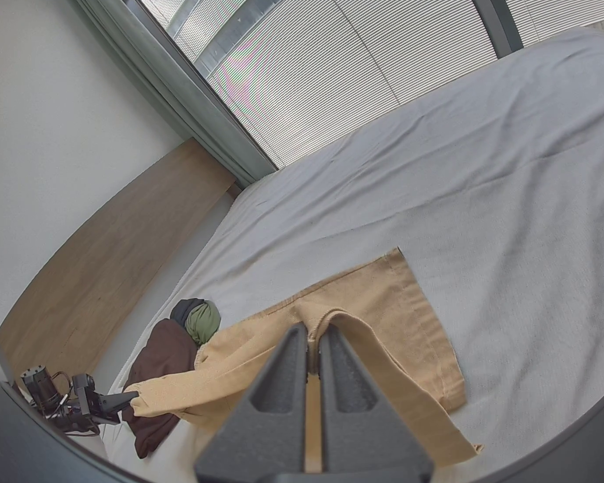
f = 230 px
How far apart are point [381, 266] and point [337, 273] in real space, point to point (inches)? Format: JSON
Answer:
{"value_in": 3.3}
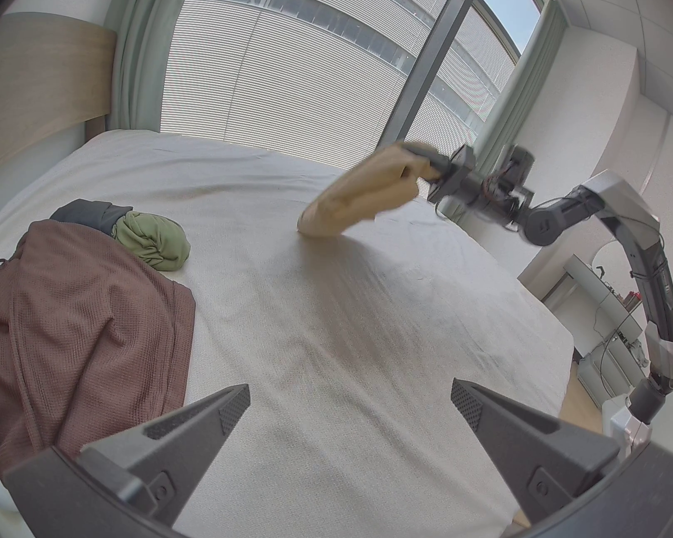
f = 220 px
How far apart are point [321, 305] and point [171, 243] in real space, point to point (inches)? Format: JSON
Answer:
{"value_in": 9.3}
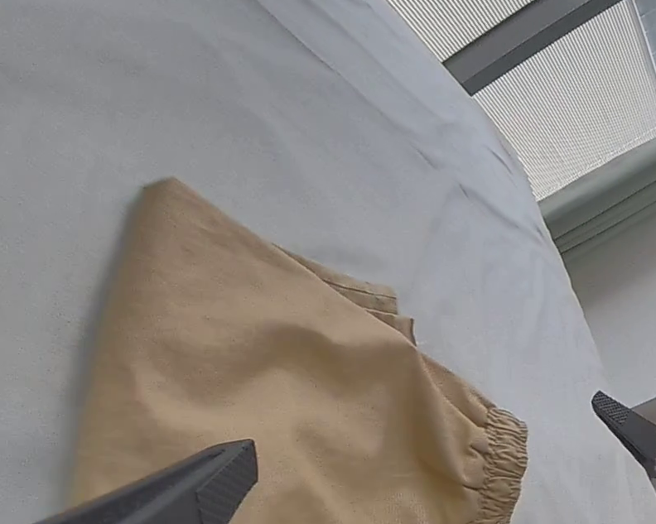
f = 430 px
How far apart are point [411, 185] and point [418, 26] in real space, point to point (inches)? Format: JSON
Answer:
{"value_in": 38.3}
